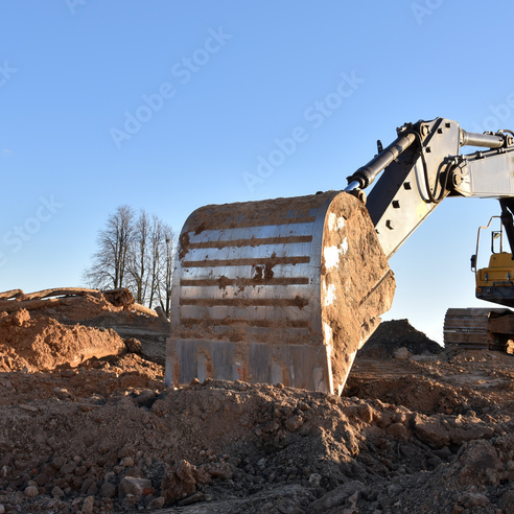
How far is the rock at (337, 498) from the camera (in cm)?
319.1
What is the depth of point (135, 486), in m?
3.84
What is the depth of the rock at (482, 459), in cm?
311.9
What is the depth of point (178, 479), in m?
3.79
